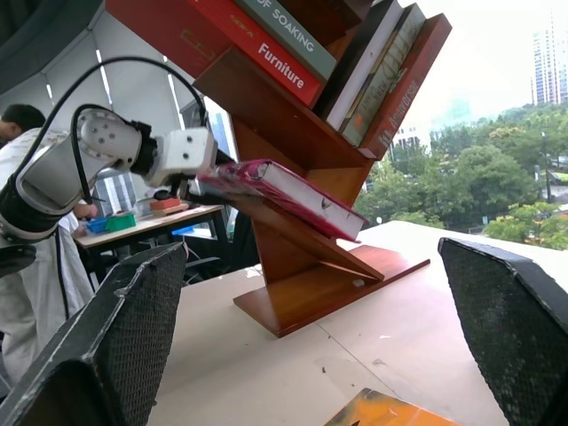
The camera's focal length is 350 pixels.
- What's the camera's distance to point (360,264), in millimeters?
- About 466 millimeters from the camera.
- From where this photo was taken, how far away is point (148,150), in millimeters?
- That's 389 millimeters.
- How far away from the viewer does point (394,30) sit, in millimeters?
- Estimated at 475 millimeters.
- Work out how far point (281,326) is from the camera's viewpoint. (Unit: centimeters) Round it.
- I'd estimate 44 centimeters.
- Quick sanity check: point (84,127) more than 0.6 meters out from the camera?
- Nope
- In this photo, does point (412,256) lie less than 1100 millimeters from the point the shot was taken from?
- Yep
